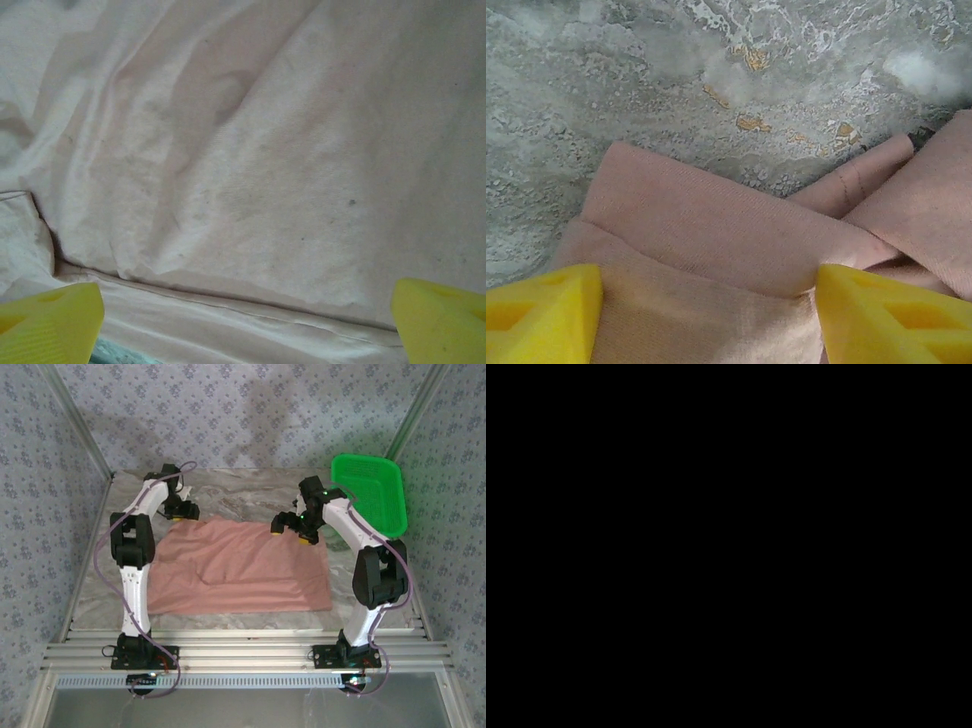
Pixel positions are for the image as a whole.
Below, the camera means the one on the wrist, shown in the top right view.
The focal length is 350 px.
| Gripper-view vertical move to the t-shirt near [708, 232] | Up. |
